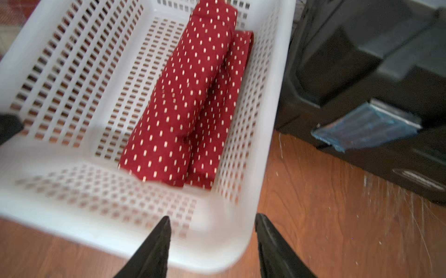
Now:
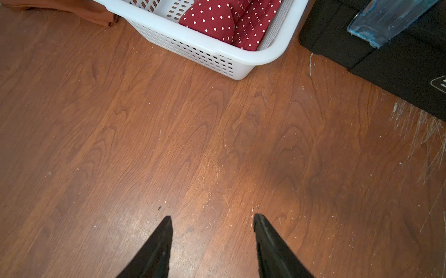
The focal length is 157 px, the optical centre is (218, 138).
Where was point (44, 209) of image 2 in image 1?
out of view
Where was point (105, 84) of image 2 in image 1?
hidden
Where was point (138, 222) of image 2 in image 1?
out of view
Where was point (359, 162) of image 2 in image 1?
[344, 251]
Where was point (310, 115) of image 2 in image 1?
[288, 206]
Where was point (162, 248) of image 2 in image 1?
on the gripper
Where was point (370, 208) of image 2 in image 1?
out of view
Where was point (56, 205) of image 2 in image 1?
out of view
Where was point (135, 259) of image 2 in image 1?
on the gripper
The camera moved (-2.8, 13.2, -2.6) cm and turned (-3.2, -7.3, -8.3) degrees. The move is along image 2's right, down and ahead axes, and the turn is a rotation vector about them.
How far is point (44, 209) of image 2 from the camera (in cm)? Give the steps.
In image 1: out of view, so can't triangulate
Estimated depth ≈ 23.1 cm
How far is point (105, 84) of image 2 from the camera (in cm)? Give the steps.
In image 1: hidden, so can't triangulate
Estimated depth ≈ 26.8 cm
